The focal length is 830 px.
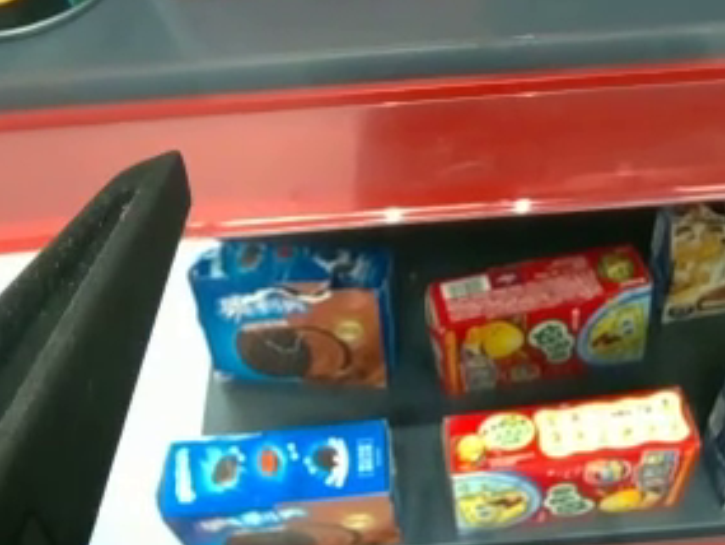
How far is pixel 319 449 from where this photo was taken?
474mm

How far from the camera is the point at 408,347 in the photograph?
1.962ft

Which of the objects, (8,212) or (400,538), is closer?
(8,212)

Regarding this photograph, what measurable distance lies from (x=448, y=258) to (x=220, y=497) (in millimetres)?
227

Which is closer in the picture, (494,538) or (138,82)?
(138,82)

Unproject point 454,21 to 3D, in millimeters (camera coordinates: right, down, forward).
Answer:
(26, -70, 228)

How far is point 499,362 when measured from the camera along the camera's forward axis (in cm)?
55.4

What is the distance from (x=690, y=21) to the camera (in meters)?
0.221

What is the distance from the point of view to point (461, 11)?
23.2 centimetres

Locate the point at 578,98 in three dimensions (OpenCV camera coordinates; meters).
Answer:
(0.056, -0.045, 0.210)

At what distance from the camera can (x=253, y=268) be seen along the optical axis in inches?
21.48

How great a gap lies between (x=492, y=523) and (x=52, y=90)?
37.5 centimetres

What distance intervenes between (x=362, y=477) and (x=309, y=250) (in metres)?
0.157

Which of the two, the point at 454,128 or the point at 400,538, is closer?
the point at 454,128

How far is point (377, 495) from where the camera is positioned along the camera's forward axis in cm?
45.8

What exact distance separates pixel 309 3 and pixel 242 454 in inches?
11.87

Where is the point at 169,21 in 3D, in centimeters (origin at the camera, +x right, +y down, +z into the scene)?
(-5.4, -7.1, 23.9)

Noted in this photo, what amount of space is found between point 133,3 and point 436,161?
0.102 meters

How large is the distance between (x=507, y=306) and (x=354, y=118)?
327mm

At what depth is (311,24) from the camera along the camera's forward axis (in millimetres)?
233

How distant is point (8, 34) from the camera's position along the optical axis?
24.2 cm
